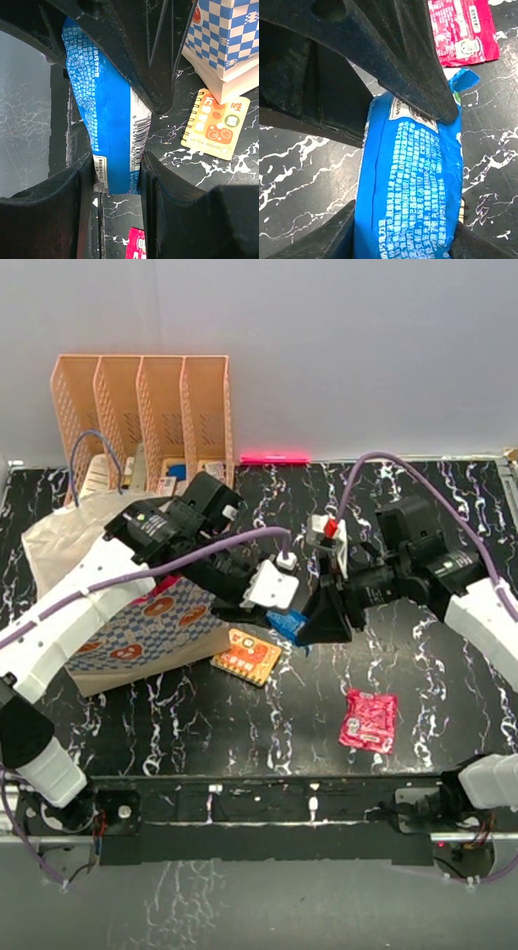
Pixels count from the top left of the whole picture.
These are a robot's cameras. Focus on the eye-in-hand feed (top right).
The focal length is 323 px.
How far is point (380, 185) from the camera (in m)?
0.109
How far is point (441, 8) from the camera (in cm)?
37.2
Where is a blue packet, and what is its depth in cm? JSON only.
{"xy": [408, 201], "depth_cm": 10.5}
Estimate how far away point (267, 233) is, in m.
0.437
